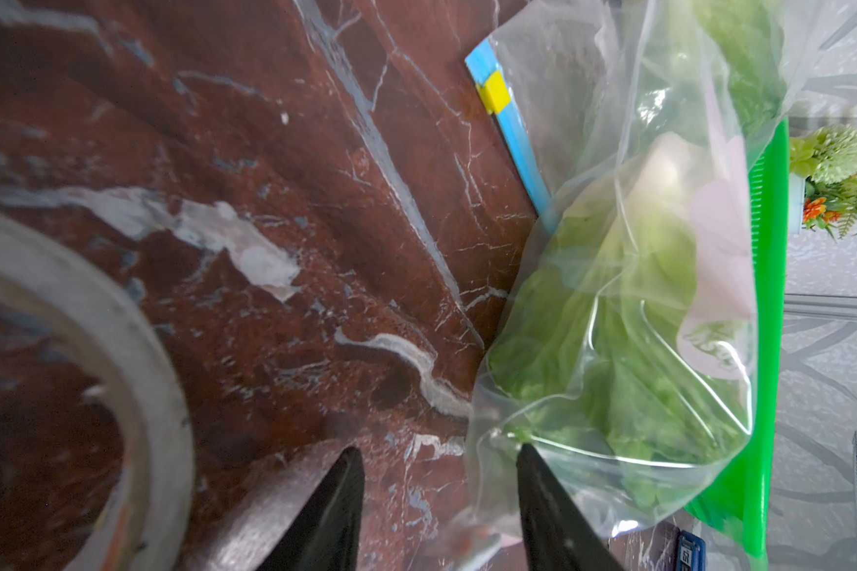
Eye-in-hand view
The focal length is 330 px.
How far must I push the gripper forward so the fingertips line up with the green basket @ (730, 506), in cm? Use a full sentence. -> Moving straight along its axis, the tool tip reaches the level of the green basket @ (730, 506) after 6.5 centimeters.
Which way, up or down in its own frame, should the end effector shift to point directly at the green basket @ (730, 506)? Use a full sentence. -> In the end effector's frame, the vertical direction toward the green basket @ (730, 506) is down.
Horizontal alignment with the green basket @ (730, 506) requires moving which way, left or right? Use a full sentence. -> The lateral correction needed for the green basket @ (730, 506) is to the right.
